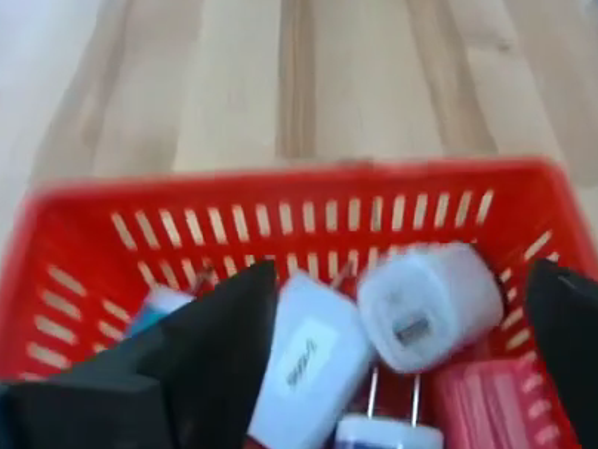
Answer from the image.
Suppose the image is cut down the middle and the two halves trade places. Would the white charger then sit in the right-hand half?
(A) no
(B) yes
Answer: (A) no
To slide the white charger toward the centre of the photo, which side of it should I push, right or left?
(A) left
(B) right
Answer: (B) right
